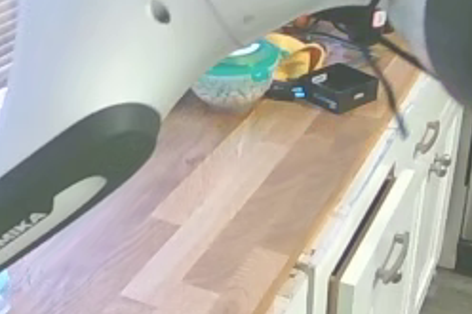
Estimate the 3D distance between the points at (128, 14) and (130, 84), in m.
0.031
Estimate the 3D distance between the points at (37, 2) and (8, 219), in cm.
9.7
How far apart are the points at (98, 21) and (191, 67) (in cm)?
5.1
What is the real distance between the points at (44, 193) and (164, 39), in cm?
8.5
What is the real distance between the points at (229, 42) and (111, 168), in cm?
7.8
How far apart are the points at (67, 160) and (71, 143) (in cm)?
0.8
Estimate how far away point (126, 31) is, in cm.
31.9
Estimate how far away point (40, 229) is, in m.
0.356
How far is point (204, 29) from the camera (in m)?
0.328
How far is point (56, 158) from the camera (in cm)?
32.4
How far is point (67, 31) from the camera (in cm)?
32.2
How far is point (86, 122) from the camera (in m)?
0.322
